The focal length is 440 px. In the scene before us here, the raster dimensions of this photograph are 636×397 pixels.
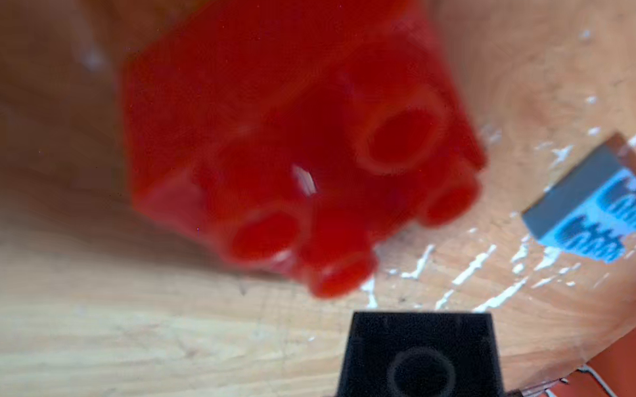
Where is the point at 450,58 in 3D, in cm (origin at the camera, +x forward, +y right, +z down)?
(6.9, 2.2, -2.2)

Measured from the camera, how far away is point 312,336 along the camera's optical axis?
132 millimetres

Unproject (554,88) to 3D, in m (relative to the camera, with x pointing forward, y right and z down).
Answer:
(0.083, 0.049, -0.022)

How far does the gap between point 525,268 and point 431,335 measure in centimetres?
9.1

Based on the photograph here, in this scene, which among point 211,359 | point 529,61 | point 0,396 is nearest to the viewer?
point 529,61

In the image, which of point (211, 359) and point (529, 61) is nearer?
point (529, 61)

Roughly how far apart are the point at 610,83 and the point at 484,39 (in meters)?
0.045

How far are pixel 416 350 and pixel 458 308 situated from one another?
8.9cm

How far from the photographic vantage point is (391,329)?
93 mm

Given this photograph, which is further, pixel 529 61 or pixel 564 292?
pixel 564 292

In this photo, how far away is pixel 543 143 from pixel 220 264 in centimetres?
7.6

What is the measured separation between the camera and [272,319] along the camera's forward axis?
11.4cm

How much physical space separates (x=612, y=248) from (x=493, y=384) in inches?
3.69

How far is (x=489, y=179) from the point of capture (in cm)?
10.2

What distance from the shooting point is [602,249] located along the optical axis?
136 millimetres

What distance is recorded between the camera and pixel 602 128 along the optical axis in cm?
10.4

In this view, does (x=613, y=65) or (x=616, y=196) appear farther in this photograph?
(x=616, y=196)

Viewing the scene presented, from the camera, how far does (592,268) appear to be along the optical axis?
0.207m

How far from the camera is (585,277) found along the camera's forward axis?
0.216 meters

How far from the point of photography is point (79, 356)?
96 millimetres

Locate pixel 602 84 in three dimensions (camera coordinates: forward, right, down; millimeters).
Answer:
(89, 65, -24)

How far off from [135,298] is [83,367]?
0.071 feet

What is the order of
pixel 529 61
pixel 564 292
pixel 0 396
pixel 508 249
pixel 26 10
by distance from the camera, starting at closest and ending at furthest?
pixel 26 10, pixel 529 61, pixel 0 396, pixel 508 249, pixel 564 292
